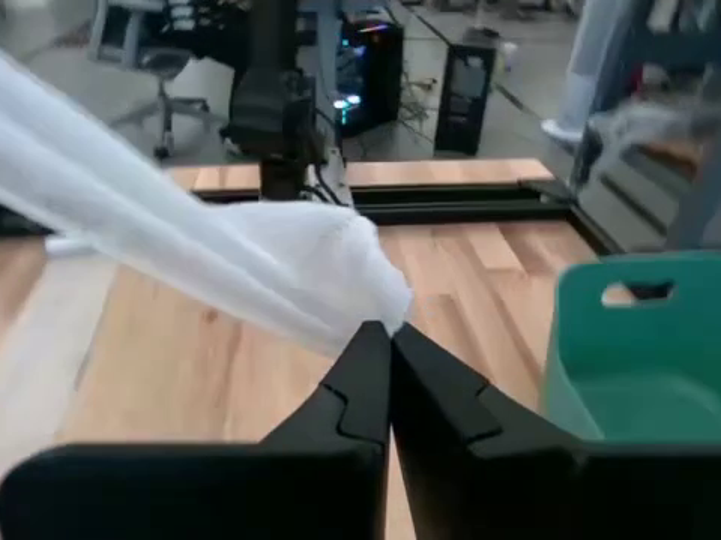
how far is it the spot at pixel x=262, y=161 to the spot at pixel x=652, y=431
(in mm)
457
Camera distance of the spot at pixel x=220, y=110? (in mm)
2677
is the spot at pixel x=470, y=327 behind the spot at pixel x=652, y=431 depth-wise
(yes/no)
yes
